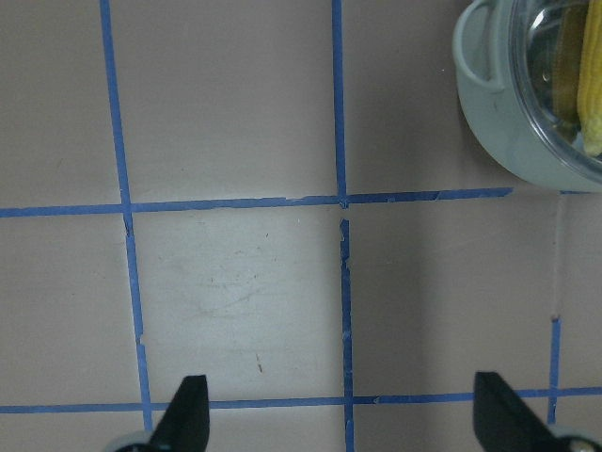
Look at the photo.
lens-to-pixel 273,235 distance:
482 mm.
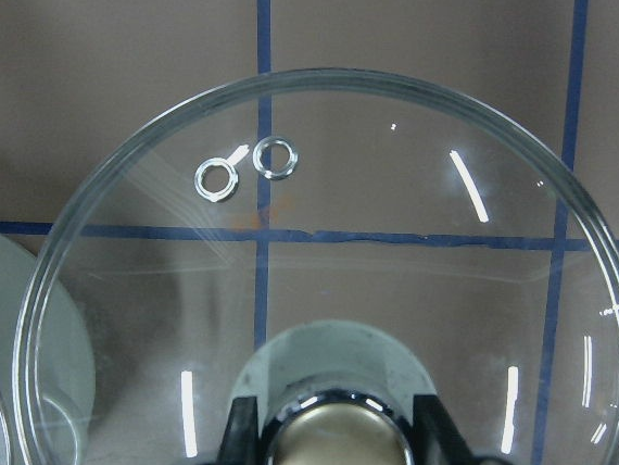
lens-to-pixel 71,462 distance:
344 mm.
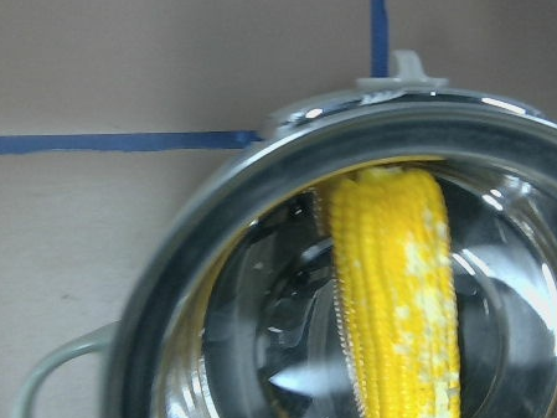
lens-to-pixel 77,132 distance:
339 mm.
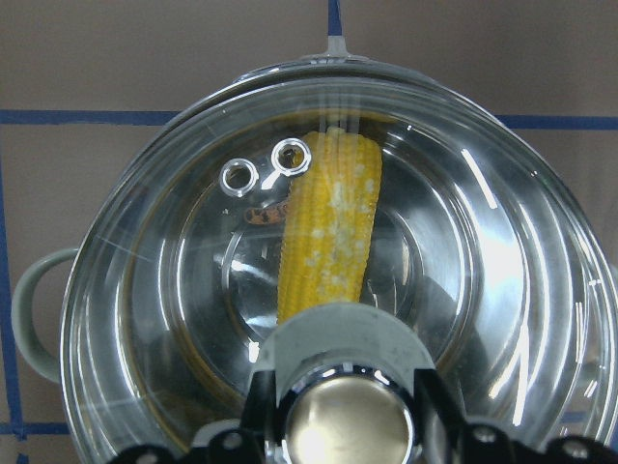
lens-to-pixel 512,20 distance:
324 mm.
